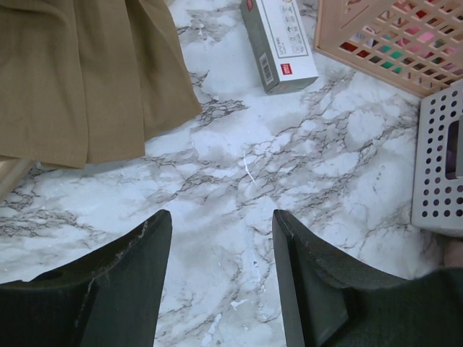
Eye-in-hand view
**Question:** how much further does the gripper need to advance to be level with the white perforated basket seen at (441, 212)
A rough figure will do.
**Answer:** 5 inches

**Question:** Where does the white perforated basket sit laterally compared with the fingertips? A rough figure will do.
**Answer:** 10 inches to the right

